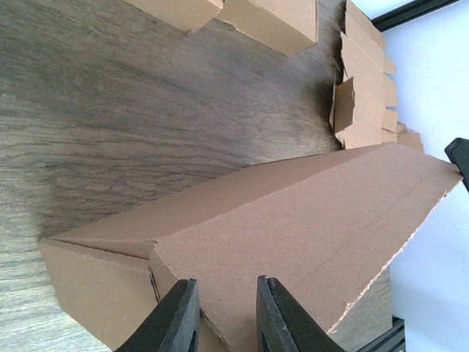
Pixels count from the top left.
Given the gripper's current pointing direction, how far ahead of the fingertips is the cardboard at (280, 17)?
[A] 15 inches [B] 10 inches
=> [A]
Given the gripper's current pointing direction, how far ahead of the fingertips is the half-formed paper box at (320, 223)?
[A] 2 inches [B] 3 inches
=> [A]
sideways and vertical correction to aim the gripper at the cardboard at (280, 17)?
[A] right: 3 inches / down: 4 inches [B] left: 3 inches / down: 4 inches [C] left: 3 inches / up: 4 inches [D] right: 3 inches / up: 4 inches
=> [D]
Where does the half-formed paper box at (320, 223) sit, left or right, with respect to the gripper?
[A] left [B] right
=> [B]
